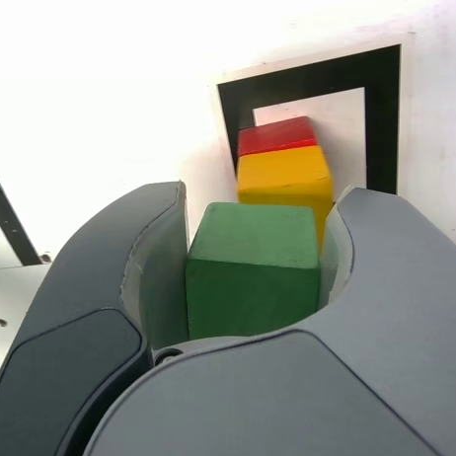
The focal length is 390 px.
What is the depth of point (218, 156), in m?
0.246
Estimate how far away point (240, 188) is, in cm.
17.3
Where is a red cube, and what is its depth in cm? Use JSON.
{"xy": [277, 134], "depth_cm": 21.0}
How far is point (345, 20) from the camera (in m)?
0.196
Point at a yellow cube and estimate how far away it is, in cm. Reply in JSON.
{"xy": [283, 175], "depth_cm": 17.3}
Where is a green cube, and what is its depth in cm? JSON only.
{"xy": [253, 268], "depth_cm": 11.2}
